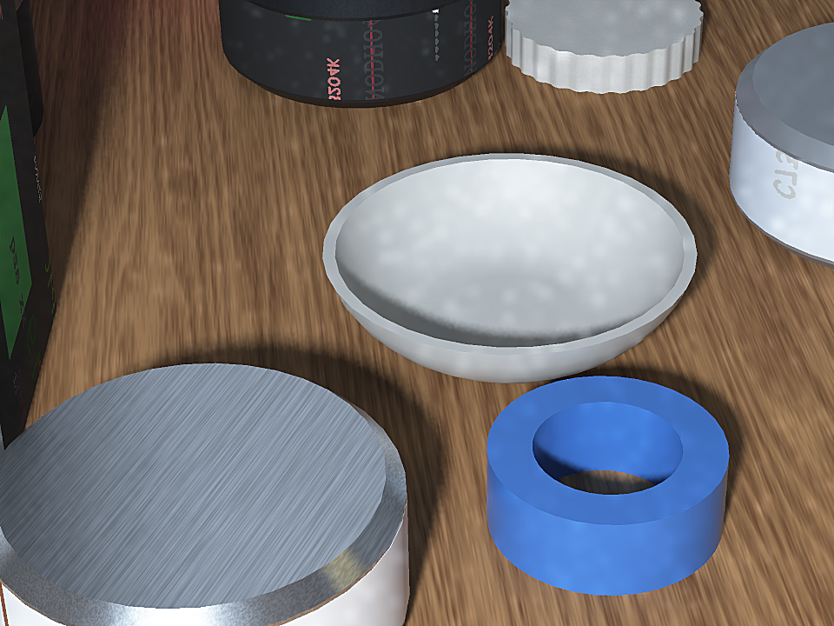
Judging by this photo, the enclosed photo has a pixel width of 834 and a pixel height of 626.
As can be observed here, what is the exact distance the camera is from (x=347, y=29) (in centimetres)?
59.5

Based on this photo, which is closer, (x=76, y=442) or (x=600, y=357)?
(x=76, y=442)

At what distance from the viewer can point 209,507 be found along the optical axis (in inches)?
16.14

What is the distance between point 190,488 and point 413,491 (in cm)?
6.9

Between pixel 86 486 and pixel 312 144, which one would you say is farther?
pixel 312 144

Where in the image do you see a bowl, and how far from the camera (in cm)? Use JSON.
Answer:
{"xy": [509, 264], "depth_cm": 53.6}

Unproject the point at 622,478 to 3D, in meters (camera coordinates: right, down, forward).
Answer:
(0.046, 0.037, 0.471)

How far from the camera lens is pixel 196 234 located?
0.56 metres

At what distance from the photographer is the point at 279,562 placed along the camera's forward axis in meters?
0.40

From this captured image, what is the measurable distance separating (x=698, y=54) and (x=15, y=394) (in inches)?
9.96

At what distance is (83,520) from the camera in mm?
407

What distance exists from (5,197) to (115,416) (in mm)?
66

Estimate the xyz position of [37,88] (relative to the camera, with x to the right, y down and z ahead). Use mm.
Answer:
(-108, -64, 604)

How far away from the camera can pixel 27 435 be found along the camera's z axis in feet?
1.41

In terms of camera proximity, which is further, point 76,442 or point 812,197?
point 812,197

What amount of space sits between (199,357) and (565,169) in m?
0.11

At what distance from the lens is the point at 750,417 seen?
0.49 metres

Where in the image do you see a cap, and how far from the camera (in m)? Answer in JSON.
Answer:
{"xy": [604, 42], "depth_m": 0.619}

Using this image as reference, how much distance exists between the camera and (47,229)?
561 mm
